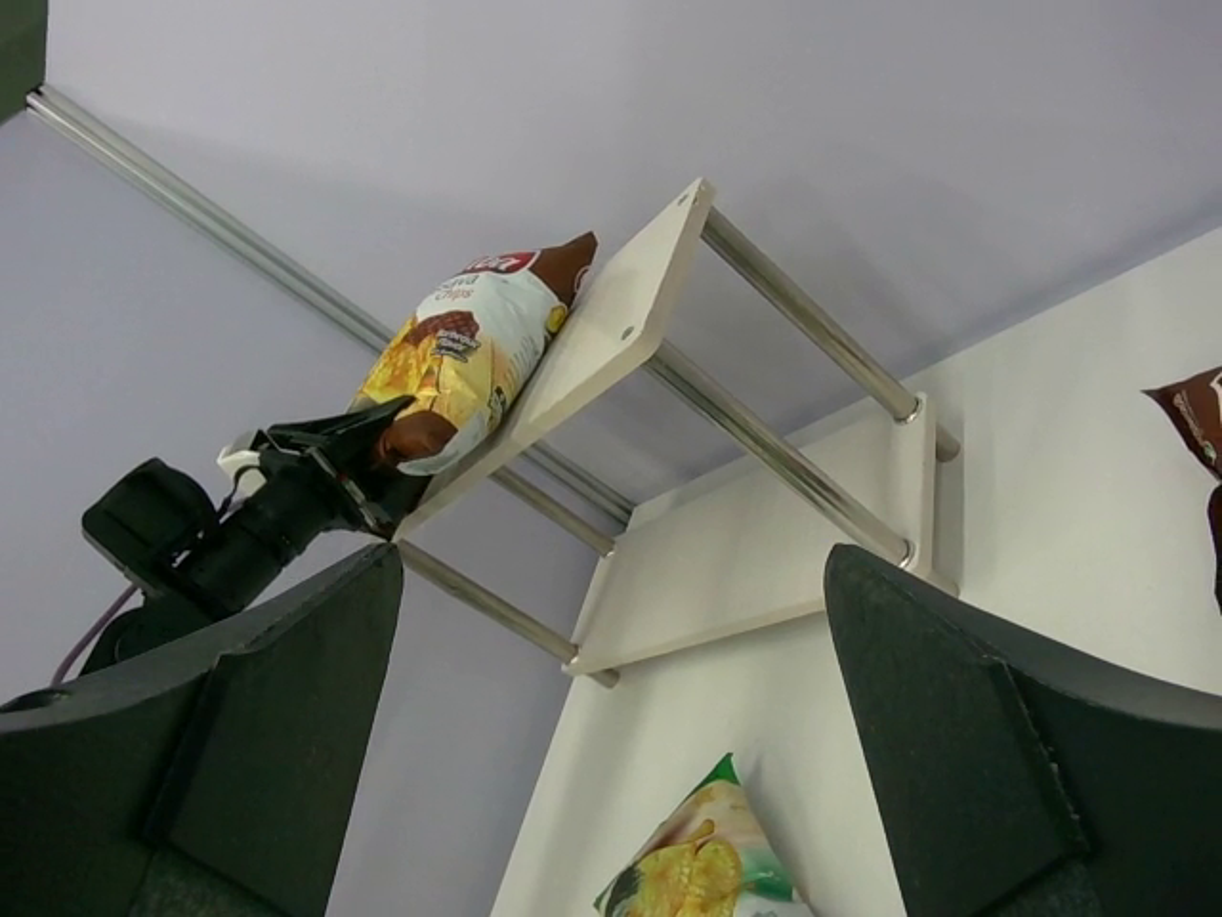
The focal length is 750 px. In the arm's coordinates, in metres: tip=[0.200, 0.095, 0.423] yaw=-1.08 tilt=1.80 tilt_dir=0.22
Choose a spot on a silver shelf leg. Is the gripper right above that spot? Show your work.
Silver shelf leg: at (669, 363)
Going straight down, the gripper lands: below the image
Offset right in the image: about -0.048 m
Offset up in the image: about 0.335 m
Image right, in the arm's axes = (cos(yaw), sin(yaw)) = (cos(-1.08), sin(-1.08)) = (0.471, -0.882)
Image up, in the arm's axes = (-sin(yaw), cos(yaw)) = (0.882, 0.471)
Move = offset right * image right + offset up * image up = -0.048 * (0.471, -0.882) + 0.335 * (0.882, 0.471) = (0.273, 0.200) m
Goal = tip + move = (0.200, 0.095) + (0.273, 0.200) = (0.473, 0.295) m
Distance to move = sqrt(0.273^2 + 0.200^2) = 0.338 m
Lined up (within 0.02 m)? 0.338 >= 0.02, so no
